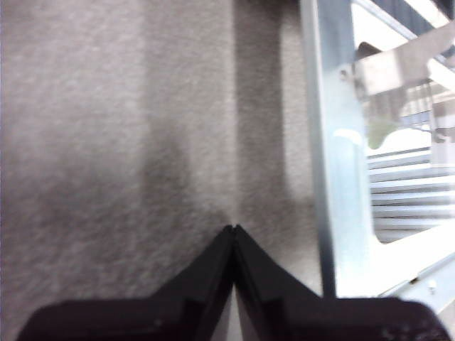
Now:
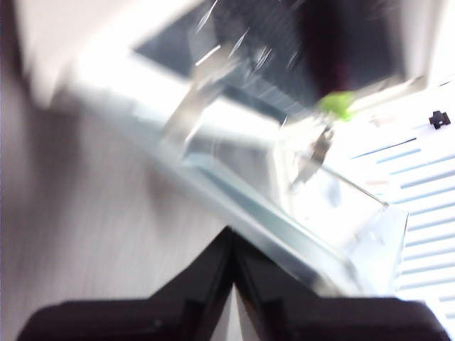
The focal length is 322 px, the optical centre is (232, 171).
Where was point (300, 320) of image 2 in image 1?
on the gripper
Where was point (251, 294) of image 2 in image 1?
on the gripper
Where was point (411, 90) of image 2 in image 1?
out of view
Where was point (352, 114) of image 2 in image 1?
out of view
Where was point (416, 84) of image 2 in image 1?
out of view
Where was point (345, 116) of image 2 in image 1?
out of view
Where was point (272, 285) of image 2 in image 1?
on the gripper
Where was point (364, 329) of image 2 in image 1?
on the gripper
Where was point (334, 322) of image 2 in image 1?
on the gripper
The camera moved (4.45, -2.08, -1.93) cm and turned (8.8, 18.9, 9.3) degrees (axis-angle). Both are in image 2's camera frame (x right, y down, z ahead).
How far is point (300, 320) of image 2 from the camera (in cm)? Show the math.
Same point in image 1: it moves with the camera, so can't triangulate
Depth by eye ≈ 5.2 cm
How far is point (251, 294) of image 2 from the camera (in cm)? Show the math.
Same point in image 1: it moves with the camera, so can't triangulate
Depth by eye ≈ 8.3 cm
